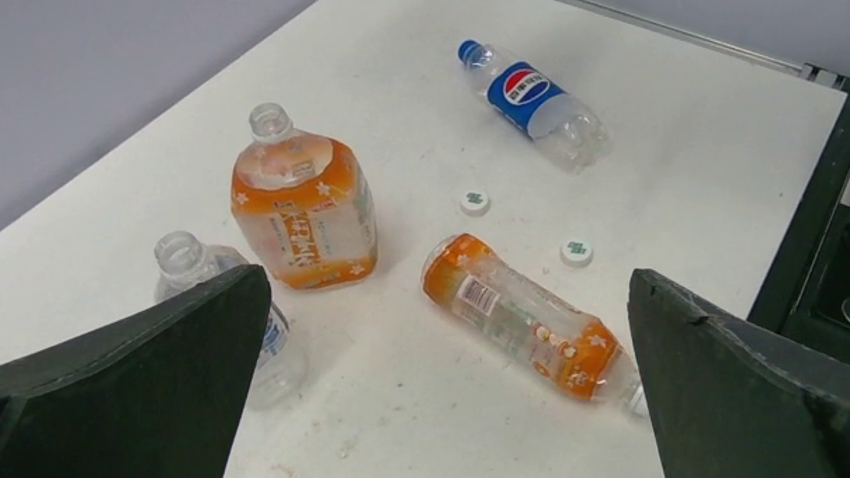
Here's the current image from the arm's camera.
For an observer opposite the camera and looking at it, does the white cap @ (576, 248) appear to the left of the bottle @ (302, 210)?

Yes.

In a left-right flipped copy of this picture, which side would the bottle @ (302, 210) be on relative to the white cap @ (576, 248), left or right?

Right.

